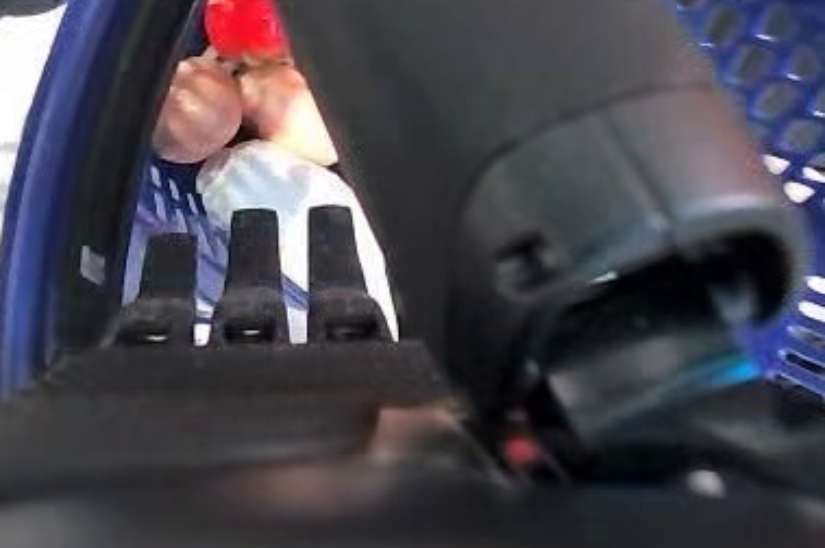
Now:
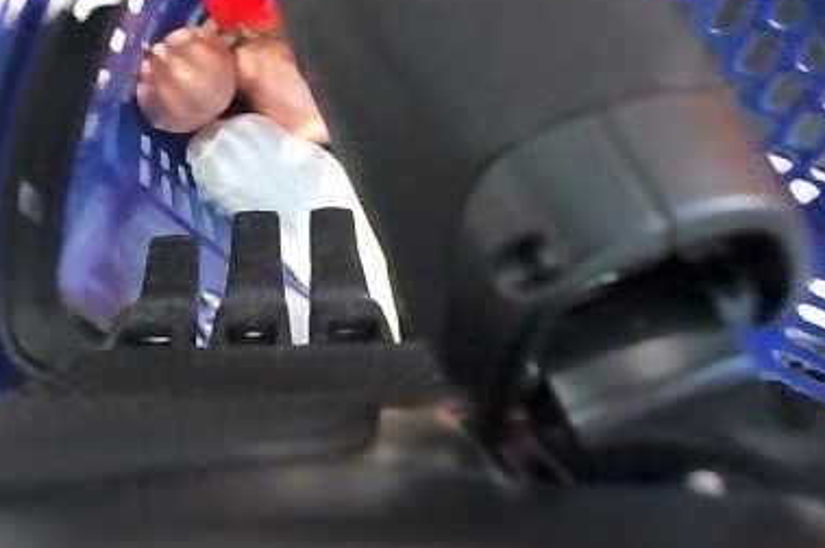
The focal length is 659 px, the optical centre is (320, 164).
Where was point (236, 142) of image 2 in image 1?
[244, 169]
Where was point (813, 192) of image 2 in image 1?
[807, 192]
